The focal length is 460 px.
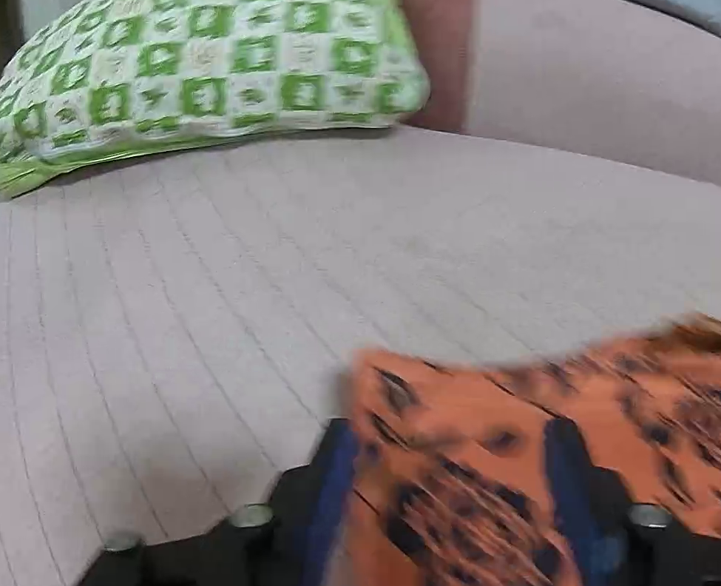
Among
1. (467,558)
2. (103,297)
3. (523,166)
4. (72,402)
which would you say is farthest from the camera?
(523,166)

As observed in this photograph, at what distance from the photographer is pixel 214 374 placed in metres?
0.258

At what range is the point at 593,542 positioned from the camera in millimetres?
66

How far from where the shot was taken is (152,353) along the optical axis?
26.7 cm

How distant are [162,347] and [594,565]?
269 millimetres

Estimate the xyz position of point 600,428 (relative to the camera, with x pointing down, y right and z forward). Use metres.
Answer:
(0.072, 0.125, 0.208)

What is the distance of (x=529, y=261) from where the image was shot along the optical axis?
0.339 m

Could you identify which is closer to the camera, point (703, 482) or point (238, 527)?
point (238, 527)

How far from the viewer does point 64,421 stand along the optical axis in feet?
0.749

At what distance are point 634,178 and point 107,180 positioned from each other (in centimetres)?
59.8

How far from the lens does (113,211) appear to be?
0.375 m

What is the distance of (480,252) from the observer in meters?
0.343

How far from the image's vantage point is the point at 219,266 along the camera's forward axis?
0.324 m

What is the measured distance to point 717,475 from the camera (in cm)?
17.8

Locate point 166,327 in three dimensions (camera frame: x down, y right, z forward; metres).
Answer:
(0.021, -0.130, 0.282)

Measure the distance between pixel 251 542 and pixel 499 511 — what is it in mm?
142

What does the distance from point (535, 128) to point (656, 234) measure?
0.692ft

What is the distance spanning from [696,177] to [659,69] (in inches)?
6.65

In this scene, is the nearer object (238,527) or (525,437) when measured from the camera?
(238,527)

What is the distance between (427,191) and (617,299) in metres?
0.193

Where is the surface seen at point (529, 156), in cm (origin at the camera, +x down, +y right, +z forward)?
(-15.9, 18.9, 47.8)

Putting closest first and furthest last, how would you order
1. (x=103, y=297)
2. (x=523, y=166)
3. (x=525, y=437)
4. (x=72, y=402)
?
1. (x=525, y=437)
2. (x=72, y=402)
3. (x=103, y=297)
4. (x=523, y=166)

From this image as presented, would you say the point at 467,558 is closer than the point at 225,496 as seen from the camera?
Yes
